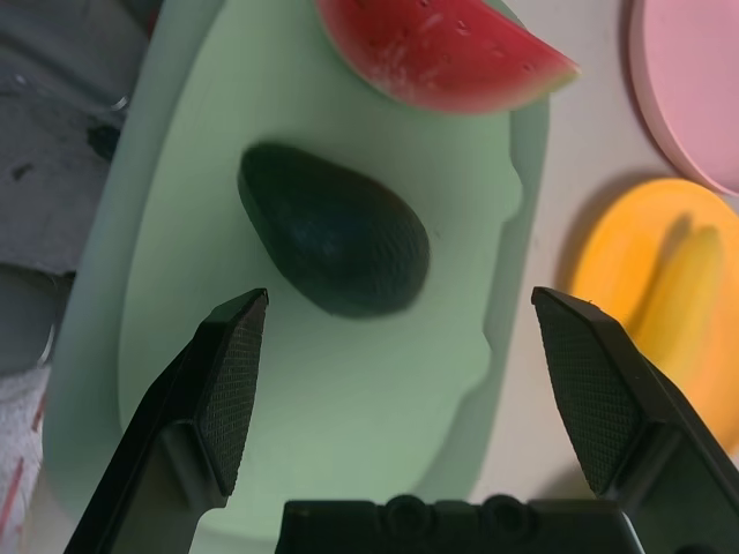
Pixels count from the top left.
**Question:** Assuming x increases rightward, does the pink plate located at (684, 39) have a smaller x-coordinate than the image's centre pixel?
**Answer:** no

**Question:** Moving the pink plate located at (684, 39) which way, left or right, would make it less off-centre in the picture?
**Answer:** left

